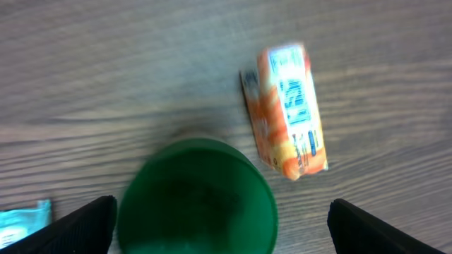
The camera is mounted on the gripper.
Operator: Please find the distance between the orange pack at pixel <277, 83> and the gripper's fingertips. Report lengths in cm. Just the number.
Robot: 7.3
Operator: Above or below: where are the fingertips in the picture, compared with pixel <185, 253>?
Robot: above
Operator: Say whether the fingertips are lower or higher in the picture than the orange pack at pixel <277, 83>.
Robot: lower
